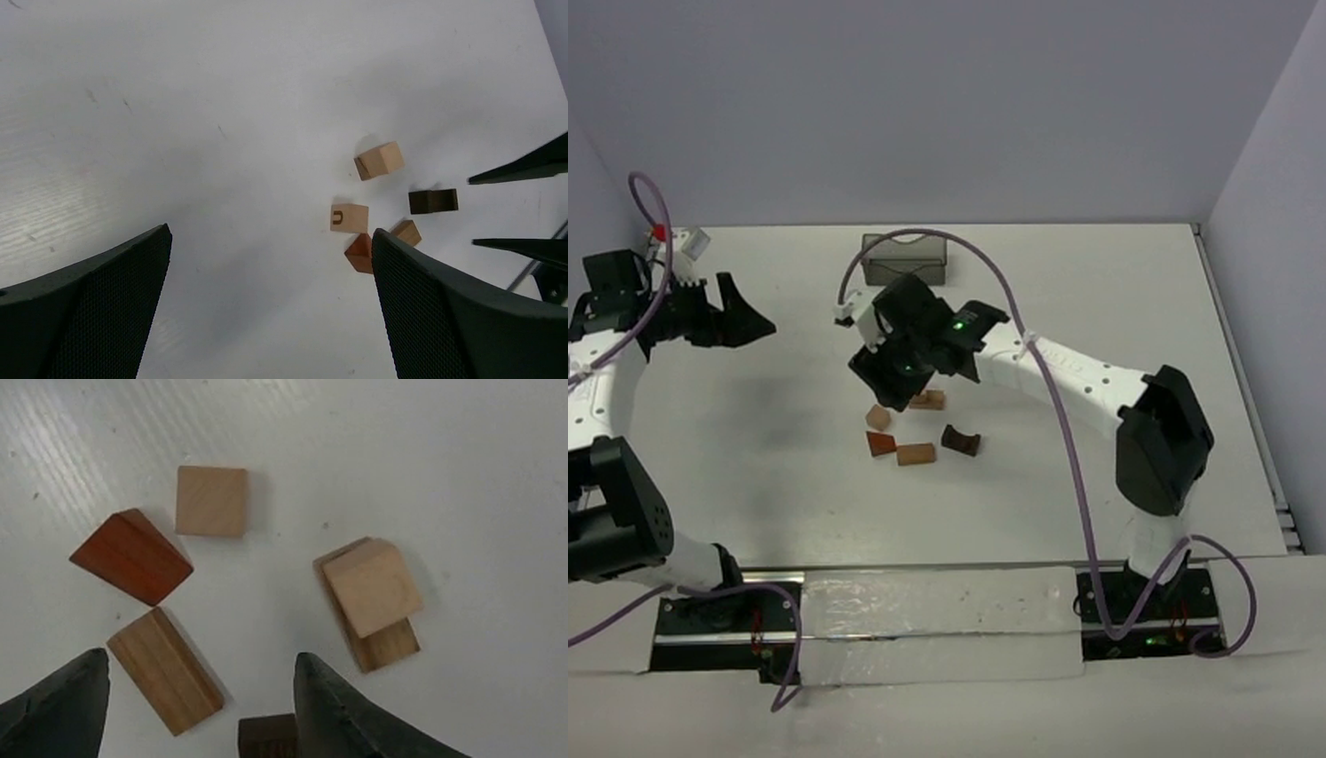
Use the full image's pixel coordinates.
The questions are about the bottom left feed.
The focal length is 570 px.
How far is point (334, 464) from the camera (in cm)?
26.8
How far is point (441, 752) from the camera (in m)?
0.08
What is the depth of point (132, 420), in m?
0.27
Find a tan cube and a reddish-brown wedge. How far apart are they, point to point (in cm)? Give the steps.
Tan cube: at (211, 500), depth ≈ 24.5 cm
Reddish-brown wedge: at (131, 556), depth ≈ 25.8 cm
Difference in the image plane ≈ 4.4 cm
Depth difference = 25.8 − 24.5 = 1.3 cm
Distance = √(difference in the image plane² + depth difference²) = √(4.4² + 1.3²) = 4.6 cm
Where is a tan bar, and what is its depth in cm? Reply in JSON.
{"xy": [165, 670], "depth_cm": 27.8}
